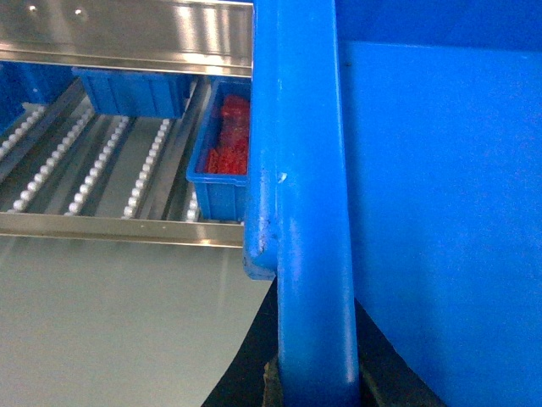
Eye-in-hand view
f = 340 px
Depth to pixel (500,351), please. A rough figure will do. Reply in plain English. The depth is 9 inches.
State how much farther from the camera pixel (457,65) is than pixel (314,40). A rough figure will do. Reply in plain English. It's 8 inches farther away.
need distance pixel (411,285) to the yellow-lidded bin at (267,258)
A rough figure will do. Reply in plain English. I can't tell, because I don't see any yellow-lidded bin.
